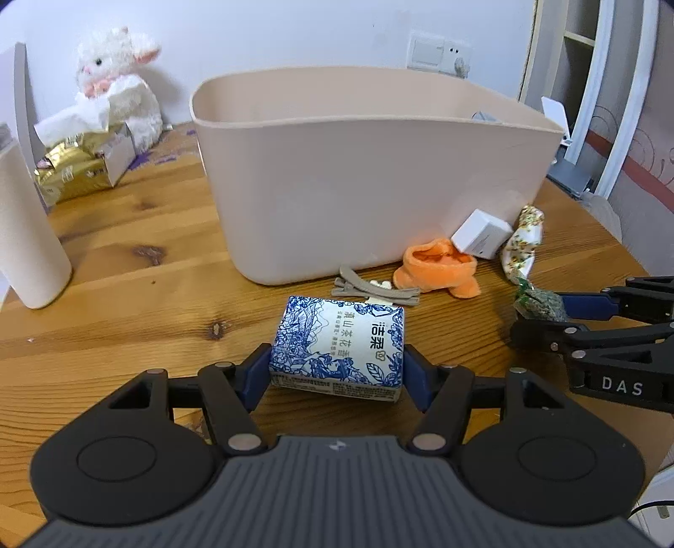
Question: What's the z-distance of point (304,366) from the camera (cm)?
Answer: Point (304,366) sits about 13.4 cm away.

Question: For point (194,417) and point (590,156), whose distance to the camera is larger?
Answer: Point (590,156).

Question: What is the distance between point (304,366) and point (590,156), measured point to point (cm)?
Answer: My estimate is 87.7 cm.

Question: In this picture, how far from the camera is point (529,357) (cm)?
Answer: Roughly 18.1 cm from the viewpoint.

Question: Give the depth of point (119,325) relative to the camera. (Unit: cm)
Answer: 18.1 cm from the camera.

